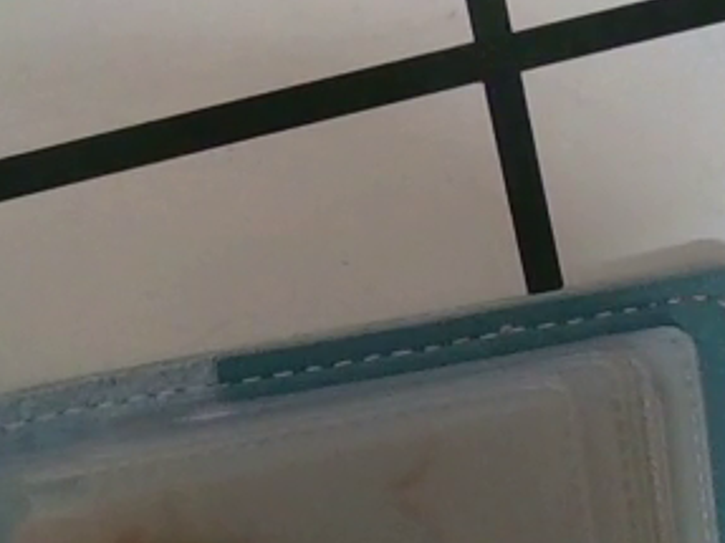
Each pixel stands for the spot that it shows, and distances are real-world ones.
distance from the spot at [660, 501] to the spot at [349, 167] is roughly 4.8 cm
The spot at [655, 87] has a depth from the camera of 10.2 cm.
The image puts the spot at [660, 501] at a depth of 10.5 cm.
